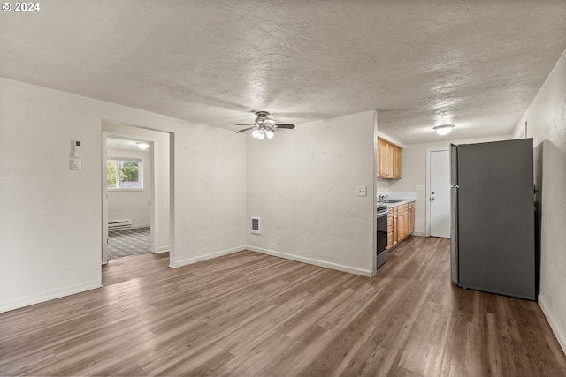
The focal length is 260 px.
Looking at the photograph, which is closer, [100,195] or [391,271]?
[100,195]

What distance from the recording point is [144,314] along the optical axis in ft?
8.71

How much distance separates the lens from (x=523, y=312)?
2682 millimetres

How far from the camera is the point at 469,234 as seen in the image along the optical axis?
10.9 feet

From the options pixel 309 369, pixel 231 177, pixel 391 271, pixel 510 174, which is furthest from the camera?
pixel 231 177

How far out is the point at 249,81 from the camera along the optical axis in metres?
2.70

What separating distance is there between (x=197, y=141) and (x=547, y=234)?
483cm

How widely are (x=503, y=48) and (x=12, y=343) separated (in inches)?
185

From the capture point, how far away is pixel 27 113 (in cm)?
283

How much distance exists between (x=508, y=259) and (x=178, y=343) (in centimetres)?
369

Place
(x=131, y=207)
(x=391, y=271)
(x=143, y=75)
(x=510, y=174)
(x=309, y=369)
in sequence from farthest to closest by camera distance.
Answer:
(x=131, y=207) > (x=391, y=271) > (x=510, y=174) > (x=143, y=75) > (x=309, y=369)

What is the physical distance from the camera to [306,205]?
14.8 ft

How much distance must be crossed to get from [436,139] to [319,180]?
3698 millimetres

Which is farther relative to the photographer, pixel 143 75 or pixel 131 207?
pixel 131 207

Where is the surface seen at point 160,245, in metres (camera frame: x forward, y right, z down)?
(5.27, -2.51, 1.16)

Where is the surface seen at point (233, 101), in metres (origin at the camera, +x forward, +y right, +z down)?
(3.31, -0.64, -1.13)

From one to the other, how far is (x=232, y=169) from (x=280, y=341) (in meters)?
3.58

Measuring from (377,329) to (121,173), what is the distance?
28.7ft

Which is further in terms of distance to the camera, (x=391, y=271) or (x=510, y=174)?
(x=391, y=271)

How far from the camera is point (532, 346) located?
210cm

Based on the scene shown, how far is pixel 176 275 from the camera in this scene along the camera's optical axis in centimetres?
382

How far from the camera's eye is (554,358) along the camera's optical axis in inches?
77.0

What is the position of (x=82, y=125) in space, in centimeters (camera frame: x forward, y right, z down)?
(322, -251, -79)
